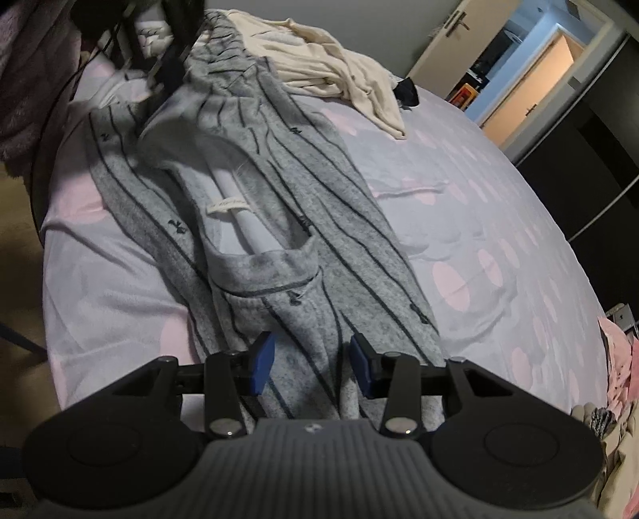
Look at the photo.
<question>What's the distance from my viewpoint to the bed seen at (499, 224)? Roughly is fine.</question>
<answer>60 centimetres</answer>
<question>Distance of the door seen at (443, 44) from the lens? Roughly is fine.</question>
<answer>159 centimetres</answer>
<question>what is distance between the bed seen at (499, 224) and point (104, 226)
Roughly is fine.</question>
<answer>73 centimetres</answer>
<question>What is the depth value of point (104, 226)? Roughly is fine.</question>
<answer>20 centimetres</answer>
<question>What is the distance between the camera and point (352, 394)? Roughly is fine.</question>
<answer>15 centimetres</answer>
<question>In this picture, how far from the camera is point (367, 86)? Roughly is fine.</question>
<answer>53 centimetres</answer>
